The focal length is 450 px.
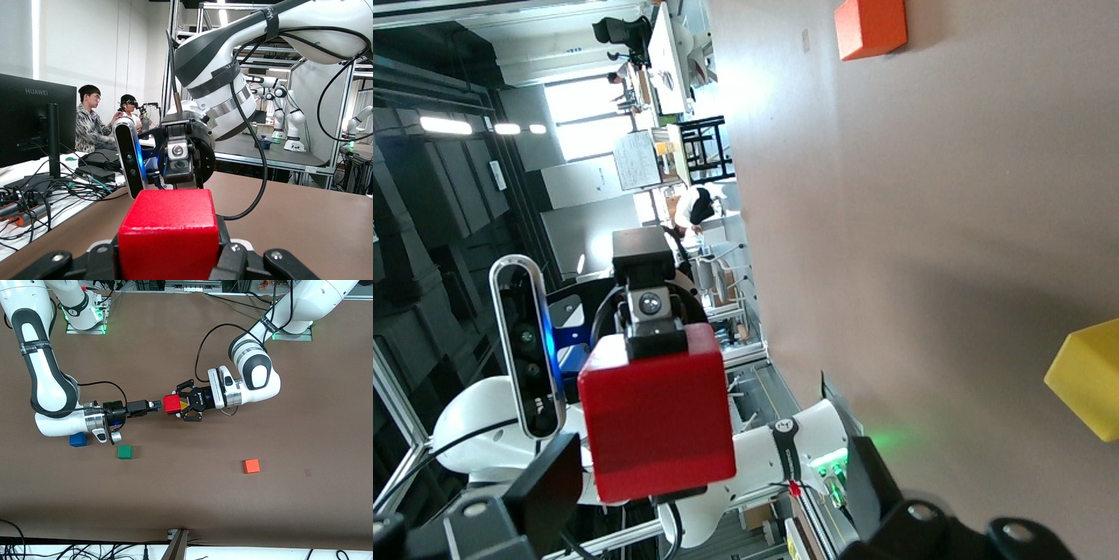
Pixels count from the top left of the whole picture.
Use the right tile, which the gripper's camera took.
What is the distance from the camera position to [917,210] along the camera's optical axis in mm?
477

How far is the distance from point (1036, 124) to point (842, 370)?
0.60 m

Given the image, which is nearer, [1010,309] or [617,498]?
[617,498]

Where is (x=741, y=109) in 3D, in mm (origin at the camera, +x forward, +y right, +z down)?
(1094, -17, -417)

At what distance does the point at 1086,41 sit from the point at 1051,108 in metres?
0.04

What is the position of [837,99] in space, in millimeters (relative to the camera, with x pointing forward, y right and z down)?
(594, 117, -240)

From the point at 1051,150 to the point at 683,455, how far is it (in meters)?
0.31

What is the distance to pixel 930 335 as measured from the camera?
514 mm

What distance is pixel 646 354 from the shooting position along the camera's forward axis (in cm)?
17.6

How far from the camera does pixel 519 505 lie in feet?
0.37

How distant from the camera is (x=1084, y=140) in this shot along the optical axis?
0.28 metres

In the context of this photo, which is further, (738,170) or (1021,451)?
(738,170)

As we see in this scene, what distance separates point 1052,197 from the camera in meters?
0.32

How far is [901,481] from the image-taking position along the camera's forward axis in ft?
2.29

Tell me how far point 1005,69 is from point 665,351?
323 mm

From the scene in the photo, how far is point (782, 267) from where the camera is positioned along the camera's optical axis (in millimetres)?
1087

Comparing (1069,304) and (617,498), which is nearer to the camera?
(617,498)
